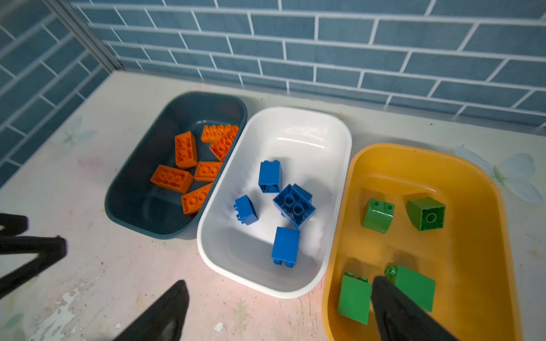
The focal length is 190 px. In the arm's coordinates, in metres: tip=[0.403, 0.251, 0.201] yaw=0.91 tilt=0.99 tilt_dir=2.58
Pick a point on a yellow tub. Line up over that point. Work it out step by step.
Yellow tub: pixel (414, 165)
Going straight down, the gripper lands at: (293, 291)
Offset right in the image ≈ 0.174 m
Offset up in the image ≈ 0.146 m
Image right, in the arm's axes = (cos(yaw), sin(yaw)) = (cos(0.91), sin(0.91)) = (0.614, 0.790)
Image up, in the arm's axes = (-sin(yaw), cos(yaw)) = (-0.790, 0.614)
Move = offset right * image right + offset up * image up = 0.174 * (0.614, 0.790) + 0.146 * (-0.790, 0.614) = (-0.009, 0.227) m
Goal = tip + move = (0.403, 0.251) + (-0.009, 0.227) = (0.394, 0.478) m
Distance to move = sqrt((-0.009)^2 + 0.227^2) = 0.227 m
Lined up before moving (within 0.02 m)? 0.227 >= 0.02, so no
